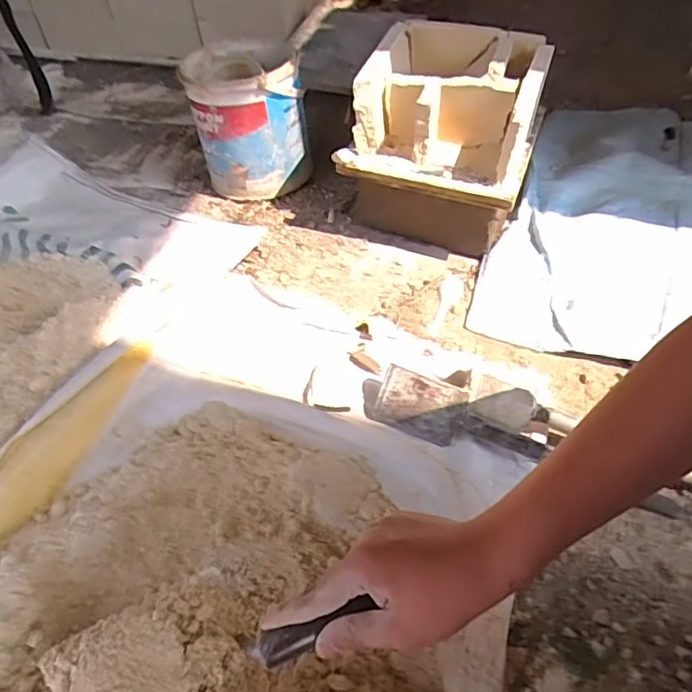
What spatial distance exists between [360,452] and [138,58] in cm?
109.6

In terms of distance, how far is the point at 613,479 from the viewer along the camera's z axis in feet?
1.18

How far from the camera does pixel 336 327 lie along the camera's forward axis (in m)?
0.72

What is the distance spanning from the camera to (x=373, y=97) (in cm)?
70.9

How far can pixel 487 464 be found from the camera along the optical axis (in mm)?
599

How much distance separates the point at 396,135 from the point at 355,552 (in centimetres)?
58.9

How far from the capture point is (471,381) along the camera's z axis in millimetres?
602

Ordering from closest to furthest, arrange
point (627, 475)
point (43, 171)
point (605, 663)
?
point (627, 475) < point (605, 663) < point (43, 171)

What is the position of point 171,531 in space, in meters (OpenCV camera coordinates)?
(-0.171, 0.182, 0.551)

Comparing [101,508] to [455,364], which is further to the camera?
[455,364]

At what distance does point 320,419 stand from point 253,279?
250 mm

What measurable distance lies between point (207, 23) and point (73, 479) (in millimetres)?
978

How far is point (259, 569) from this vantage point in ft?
1.75

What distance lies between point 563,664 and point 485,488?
0.17 metres

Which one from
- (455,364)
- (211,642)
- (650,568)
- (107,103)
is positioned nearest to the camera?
(211,642)

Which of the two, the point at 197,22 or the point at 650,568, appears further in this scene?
the point at 197,22

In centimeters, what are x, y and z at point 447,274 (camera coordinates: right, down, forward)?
(13.9, -9.8, 77.2)

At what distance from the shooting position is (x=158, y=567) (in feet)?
1.76

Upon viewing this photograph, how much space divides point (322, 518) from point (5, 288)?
1.783ft

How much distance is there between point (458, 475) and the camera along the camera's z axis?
591mm

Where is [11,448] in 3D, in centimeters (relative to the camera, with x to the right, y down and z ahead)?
(-35.0, 10.7, 58.6)

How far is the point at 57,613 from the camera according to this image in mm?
503

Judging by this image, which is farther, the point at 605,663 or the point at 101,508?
the point at 101,508
